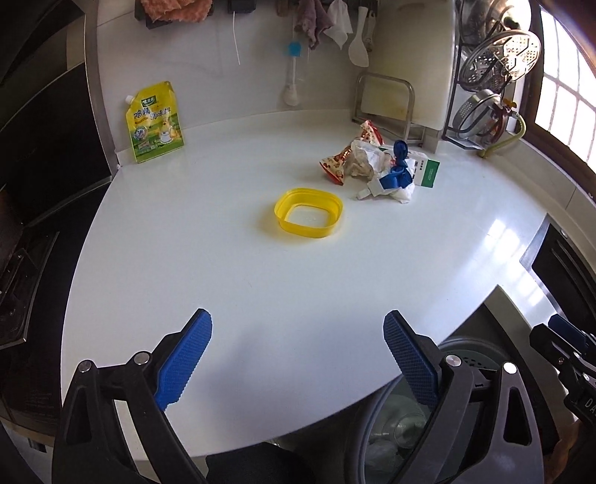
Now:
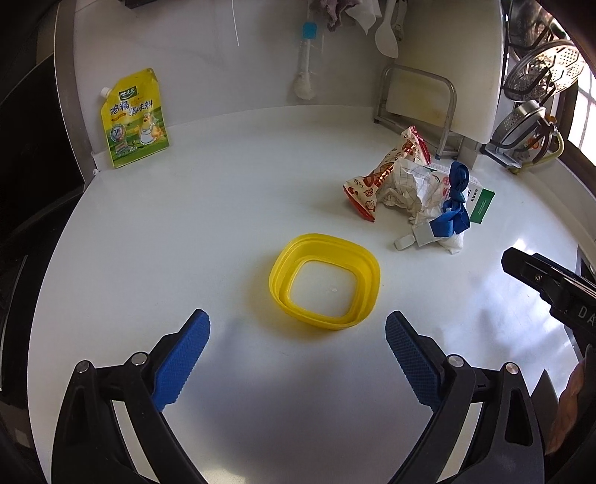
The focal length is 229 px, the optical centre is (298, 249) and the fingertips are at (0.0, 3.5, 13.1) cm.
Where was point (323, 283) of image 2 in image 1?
[308, 215]
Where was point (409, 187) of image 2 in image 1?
[363, 159]
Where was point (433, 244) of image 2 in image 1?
[386, 196]
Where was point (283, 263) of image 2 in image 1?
[282, 203]
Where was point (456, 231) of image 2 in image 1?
[401, 185]
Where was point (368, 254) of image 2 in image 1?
[335, 197]
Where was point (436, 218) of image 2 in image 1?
[384, 176]
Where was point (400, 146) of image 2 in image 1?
[360, 134]
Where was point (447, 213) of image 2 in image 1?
[392, 173]
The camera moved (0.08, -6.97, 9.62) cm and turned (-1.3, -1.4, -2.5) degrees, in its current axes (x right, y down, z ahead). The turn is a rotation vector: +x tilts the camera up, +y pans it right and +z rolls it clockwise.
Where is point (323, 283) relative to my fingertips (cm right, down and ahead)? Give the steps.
Same point in image 1: (308, 215)
Lens distortion: small
Without the rotation = (308, 215) rotated by (1.3, 1.4, 2.5) degrees = (315, 210)
Disparity in y = 210 - 283 = -73 px
Pixels from centre = 210 - 249 = -39 px
Depth = (focal length · move down - pixels from centre · move ahead) / disparity = (229 · (-6.97) - (-39) · 9.62) / (-73) = (-1596.13 - (-375.18)) / (-73) = -1220.95 / (-73) = 16.7 cm
Right of the camera = (x - centre x) · depth / focal length = (323 - 298) · 16.7 / 229 = 1.8 cm
Down from the camera = (y - centre y) · depth / focal length = (283 - 249) · 16.7 / 229 = 2.5 cm
Offset = (right, down, depth) - fingertips = (1.8, 2.5, 16.7) - (0.0, 3.5, 13.1) = (1.8, -1.0, 3.6) cm
Would closing now pinch that exact spot? no
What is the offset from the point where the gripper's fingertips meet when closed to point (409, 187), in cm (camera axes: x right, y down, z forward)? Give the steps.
Same point in image 1: (363, 159)
Lens distortion: too large to triangulate
Depth by eye ≈ 18.4 cm
Right of the camera ≈ 10.0 cm
Down from the camera ≈ -5.5 cm
Offset = (right, down, depth) - fingertips = (10.0, -5.5, 18.4) - (0.0, 3.5, 13.1) = (10.0, -9.0, 5.3) cm
Would closing now pinch that exact spot? no
